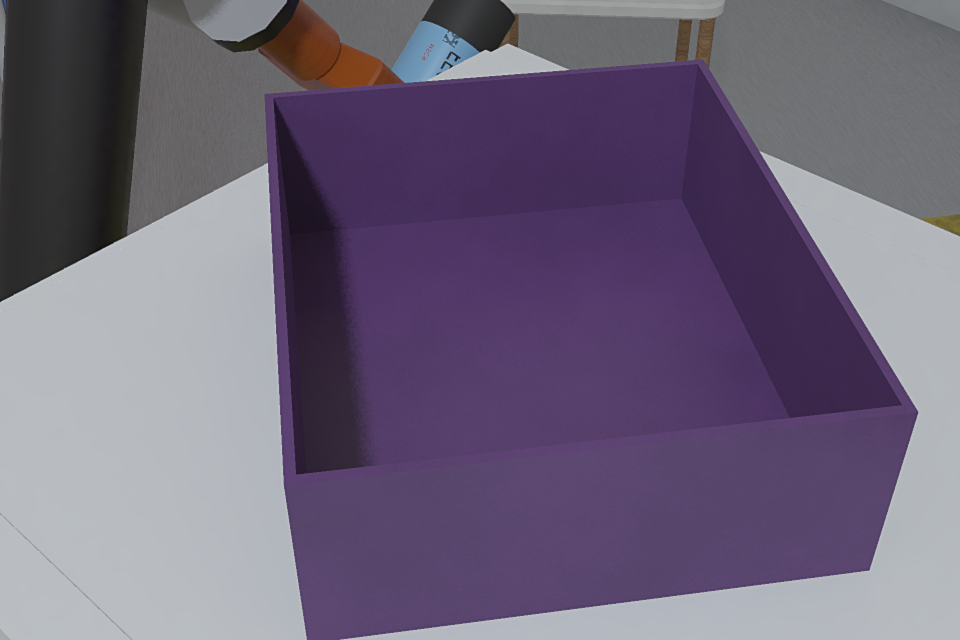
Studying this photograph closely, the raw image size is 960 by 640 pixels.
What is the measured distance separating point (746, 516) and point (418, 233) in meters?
0.156

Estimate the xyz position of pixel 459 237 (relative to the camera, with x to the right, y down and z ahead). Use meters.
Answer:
(-0.006, -0.025, 0.386)

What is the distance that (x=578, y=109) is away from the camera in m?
0.375

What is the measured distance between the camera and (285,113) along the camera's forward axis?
36.1cm

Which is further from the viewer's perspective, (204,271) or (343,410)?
(204,271)

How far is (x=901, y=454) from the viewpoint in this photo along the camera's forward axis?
0.266 meters

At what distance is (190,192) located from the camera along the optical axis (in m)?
2.649

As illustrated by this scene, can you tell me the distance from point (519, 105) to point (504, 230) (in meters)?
0.040

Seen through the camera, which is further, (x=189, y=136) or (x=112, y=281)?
(x=189, y=136)

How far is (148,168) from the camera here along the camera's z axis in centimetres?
272.0

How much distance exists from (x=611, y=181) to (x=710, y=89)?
0.153 feet

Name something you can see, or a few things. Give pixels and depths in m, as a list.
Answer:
- bin [556, 331]: 0.352 m

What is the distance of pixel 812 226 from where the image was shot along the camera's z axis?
1.299 ft

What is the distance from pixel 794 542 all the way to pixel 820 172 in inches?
100.03

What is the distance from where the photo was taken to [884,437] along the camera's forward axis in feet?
0.858

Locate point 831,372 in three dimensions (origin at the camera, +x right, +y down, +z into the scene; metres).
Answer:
(0.083, 0.012, 0.295)

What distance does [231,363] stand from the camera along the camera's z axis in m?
0.346

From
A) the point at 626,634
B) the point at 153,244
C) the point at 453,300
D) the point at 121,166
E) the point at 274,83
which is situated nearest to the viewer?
the point at 626,634
